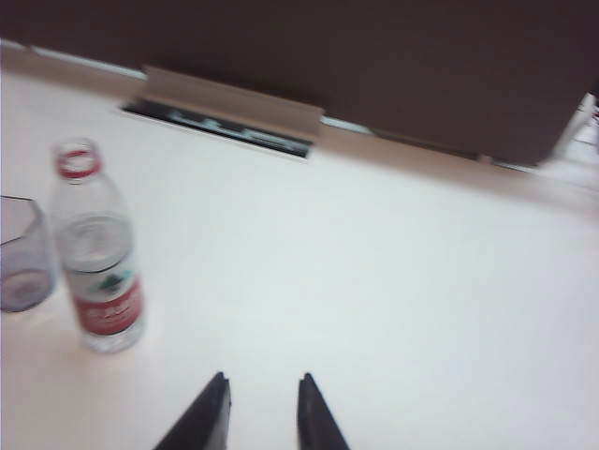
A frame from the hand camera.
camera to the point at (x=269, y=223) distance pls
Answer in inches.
The range from the camera to the point at (x=269, y=223) is 24.2 inches.
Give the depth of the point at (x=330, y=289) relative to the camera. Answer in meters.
The point at (x=330, y=289) has a depth from the camera of 0.536 meters.
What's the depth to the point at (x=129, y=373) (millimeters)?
The distance from the camera to the point at (x=129, y=373) is 423 millimeters.
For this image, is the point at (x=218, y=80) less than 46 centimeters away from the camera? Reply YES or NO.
NO.
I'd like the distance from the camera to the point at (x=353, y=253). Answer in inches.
In this image, the depth of the point at (x=353, y=253) is roughly 23.2 inches.
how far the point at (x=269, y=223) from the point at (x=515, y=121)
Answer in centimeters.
The distance separating the point at (x=269, y=223) and the point at (x=515, y=121) is roughly 47.2 centimeters.
